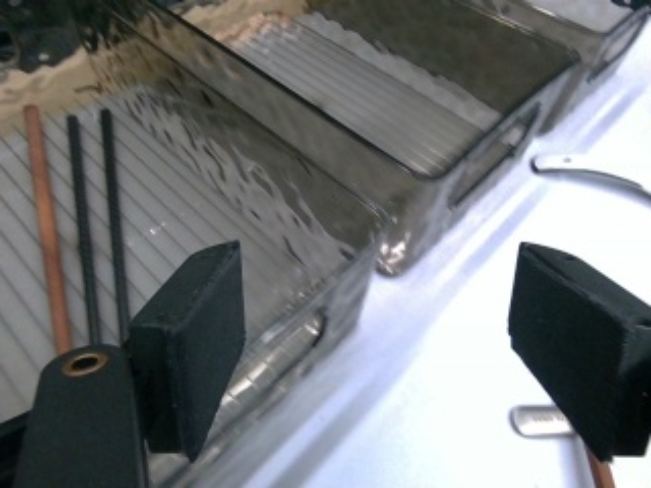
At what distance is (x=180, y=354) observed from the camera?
2.66 inches

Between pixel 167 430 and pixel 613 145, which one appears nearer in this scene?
pixel 167 430

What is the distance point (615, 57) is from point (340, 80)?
20.9cm

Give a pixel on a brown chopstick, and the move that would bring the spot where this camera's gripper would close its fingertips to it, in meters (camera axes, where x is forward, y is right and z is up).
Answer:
[45, 238], offset (0.118, -0.157, 0.010)

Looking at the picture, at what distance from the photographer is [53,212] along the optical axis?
243 millimetres

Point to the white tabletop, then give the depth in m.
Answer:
(479, 336), 0.221 m

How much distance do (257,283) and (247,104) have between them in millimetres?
93

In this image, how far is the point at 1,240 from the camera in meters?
0.231

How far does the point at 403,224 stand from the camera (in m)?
0.200

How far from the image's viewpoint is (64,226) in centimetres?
23.9

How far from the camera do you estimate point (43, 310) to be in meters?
0.211

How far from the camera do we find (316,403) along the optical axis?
0.196 meters

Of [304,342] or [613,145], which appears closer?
[304,342]

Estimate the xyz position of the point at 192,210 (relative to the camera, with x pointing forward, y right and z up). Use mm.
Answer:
(252, -75, 19)

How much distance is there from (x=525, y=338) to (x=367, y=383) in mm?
122

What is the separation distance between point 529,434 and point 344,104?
0.239m

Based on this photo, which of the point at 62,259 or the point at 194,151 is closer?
the point at 62,259

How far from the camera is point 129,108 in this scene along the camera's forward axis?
0.291m

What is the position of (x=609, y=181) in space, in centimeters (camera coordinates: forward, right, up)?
(29.5, 19.5, 4.3)
